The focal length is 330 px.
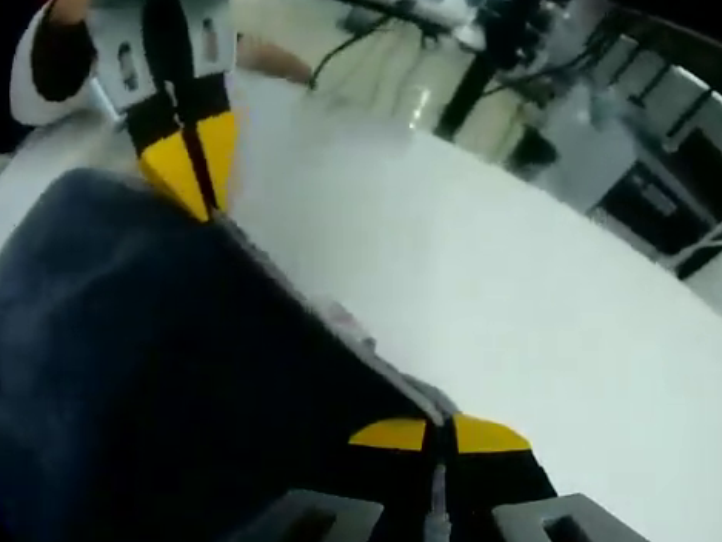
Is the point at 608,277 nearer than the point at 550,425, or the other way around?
the point at 550,425

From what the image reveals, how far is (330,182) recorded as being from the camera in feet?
0.770

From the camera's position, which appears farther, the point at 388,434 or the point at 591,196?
the point at 591,196

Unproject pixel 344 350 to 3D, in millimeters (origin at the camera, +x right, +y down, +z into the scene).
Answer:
(-8, 34, 138)

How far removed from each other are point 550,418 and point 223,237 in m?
0.220

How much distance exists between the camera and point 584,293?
0.825 feet

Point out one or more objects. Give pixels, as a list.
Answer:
- towel (133, 374)

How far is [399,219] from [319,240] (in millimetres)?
64

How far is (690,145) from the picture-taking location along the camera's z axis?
1635 mm

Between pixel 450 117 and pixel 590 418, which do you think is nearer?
pixel 590 418

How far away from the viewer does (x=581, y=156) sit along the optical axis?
1.606 m

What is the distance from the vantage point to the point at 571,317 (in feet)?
0.749

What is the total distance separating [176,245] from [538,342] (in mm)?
237

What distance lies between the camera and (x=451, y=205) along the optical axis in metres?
0.261

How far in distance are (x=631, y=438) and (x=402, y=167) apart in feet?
1.012

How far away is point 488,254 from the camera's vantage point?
0.788 ft

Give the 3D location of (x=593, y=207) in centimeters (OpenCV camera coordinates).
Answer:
(137.9, -39.1, 157.8)

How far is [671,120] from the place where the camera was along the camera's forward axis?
6.991 ft
